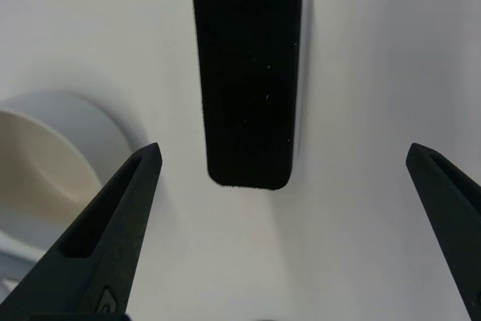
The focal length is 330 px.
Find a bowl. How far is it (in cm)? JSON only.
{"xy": [21, 170], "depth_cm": 26.1}
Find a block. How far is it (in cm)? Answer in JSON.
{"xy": [249, 83], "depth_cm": 21.3}
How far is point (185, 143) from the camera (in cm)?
26.6
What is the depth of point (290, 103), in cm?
21.5
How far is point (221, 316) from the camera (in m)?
0.369
